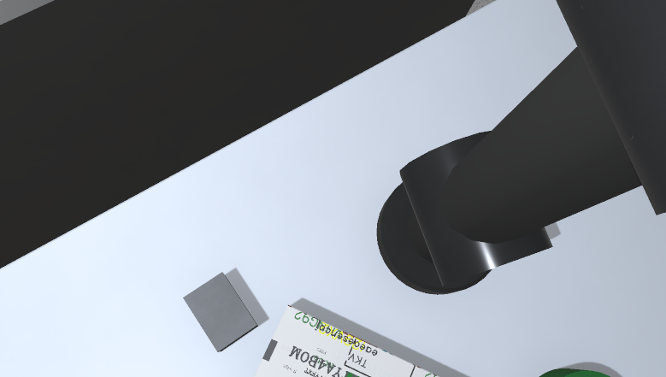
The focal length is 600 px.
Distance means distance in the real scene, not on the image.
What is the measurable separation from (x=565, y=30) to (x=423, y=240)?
0.346 meters

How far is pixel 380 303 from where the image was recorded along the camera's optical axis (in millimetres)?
624

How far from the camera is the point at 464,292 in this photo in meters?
0.635

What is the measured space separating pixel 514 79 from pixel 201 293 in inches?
16.79

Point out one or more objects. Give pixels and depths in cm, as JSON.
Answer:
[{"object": "block", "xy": [221, 312], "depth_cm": 56.6}]

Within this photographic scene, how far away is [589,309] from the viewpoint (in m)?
0.644

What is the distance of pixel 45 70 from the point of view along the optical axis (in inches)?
23.00

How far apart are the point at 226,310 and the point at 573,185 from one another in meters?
0.360

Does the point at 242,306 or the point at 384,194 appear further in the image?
the point at 384,194

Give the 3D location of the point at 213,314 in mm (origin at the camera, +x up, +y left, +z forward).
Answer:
(-118, 112, 565)

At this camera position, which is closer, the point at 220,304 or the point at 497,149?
the point at 497,149

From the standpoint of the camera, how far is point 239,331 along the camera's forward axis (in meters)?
0.563

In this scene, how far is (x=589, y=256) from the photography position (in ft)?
2.159

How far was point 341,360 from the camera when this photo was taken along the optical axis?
1.813 ft

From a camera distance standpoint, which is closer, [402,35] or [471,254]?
[471,254]

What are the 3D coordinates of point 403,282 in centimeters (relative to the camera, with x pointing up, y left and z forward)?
(-9.7, -7.3, 62.3)

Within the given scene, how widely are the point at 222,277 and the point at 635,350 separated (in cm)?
43.9

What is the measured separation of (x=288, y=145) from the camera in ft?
2.156
